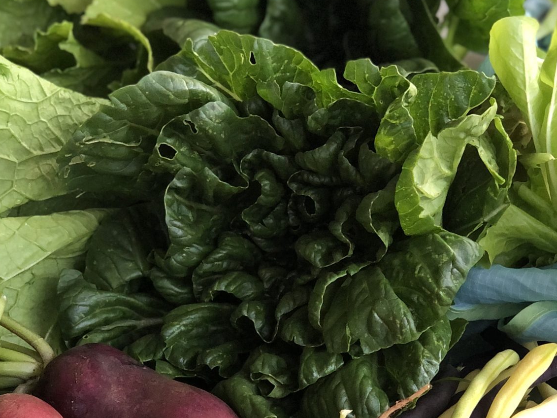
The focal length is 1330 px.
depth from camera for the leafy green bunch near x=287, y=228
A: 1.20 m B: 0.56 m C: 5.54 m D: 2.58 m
B
